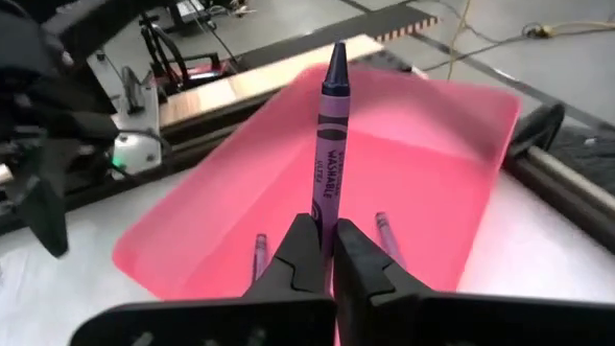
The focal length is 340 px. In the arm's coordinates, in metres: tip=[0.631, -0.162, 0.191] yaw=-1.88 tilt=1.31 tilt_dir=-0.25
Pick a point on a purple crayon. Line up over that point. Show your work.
Purple crayon: pixel (334, 107)
Where the gripper would land: (325, 234)
Gap right in the picture: about 0.009 m
Gap up in the picture: about 0.005 m
Picture right, in the arm's axes = (cos(yaw), sin(yaw)) = (cos(-1.88), sin(-1.88)) = (-0.304, -0.953)
Picture up, in the arm's axes = (-sin(yaw), cos(yaw)) = (0.953, -0.304)
Move = gap right * picture right + gap up * picture up = 0.009 * (-0.304, -0.953) + 0.005 * (0.953, -0.304) = (0.002, -0.010) m
Goal = tip + move = (0.631, -0.162) + (0.002, -0.010) = (0.633, -0.172) m
Length of the move = sqrt(0.002^2 + (-0.010)^2) = 0.010 m
Lined up to begin with (within 0.02 m)? 0.010 < 0.02, so yes
